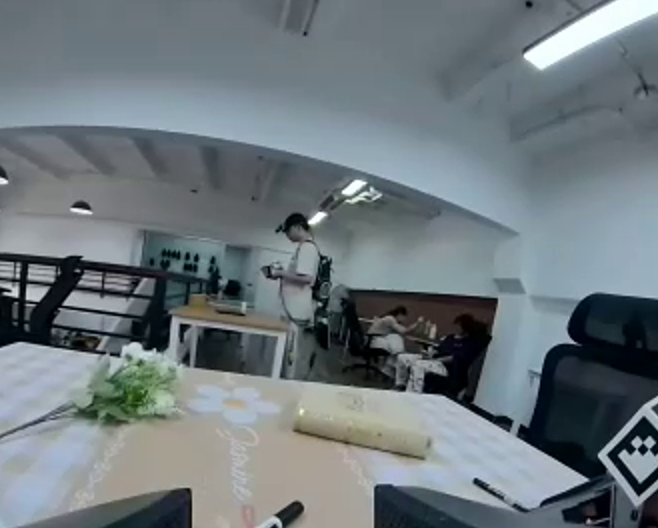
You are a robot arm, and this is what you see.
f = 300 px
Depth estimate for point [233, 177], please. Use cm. 499.7 cm
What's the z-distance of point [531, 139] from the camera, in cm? 343.7 cm
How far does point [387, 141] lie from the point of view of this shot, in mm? 3078 mm
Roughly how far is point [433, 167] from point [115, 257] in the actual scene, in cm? 480.4 cm
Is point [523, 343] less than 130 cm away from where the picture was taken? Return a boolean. false
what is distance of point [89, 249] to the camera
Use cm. 425.4 cm
